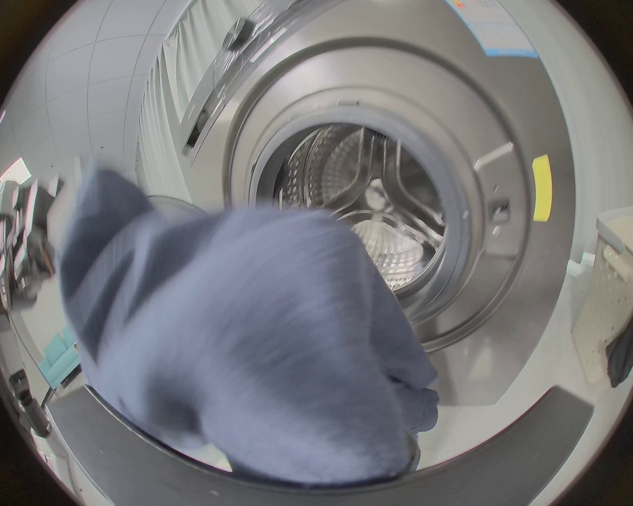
Quick one: depth of the surface at x=283, y=160?
[a] 124 mm
[b] 1046 mm
[c] 252 mm
[d] 513 mm
=> c
Depth reading at the surface at x=191, y=119?
[a] 60 mm
[b] 121 mm
[c] 244 mm
[d] 30 mm
=> c
Find the distance between the surface at x=346, y=210 and the camera.
[a] 1229 mm
[b] 1897 mm
[c] 516 mm
[d] 796 mm
=> c
What distance separates the surface at x=414, y=286 from the camera?
[a] 451 mm
[b] 257 mm
=> b
The surface at x=327, y=193 — depth?
[a] 1249 mm
[b] 537 mm
[c] 819 mm
[d] 352 mm
=> b
